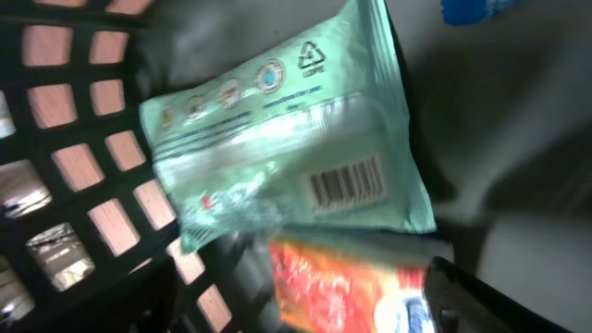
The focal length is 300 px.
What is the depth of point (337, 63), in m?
0.109
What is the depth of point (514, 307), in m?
0.063
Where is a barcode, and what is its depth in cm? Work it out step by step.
Position in the image: (346, 186)
Opposite edges: (341, 166), (352, 206)
Apparent size = sqrt((352 - 341)**2 + (206 - 166)**2) = 41 px
Actual size ~ 1.6 cm
Depth = focal length * actual size / apparent size = 300 * 1.6 / 41 = 11.7 cm
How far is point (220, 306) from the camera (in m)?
0.184
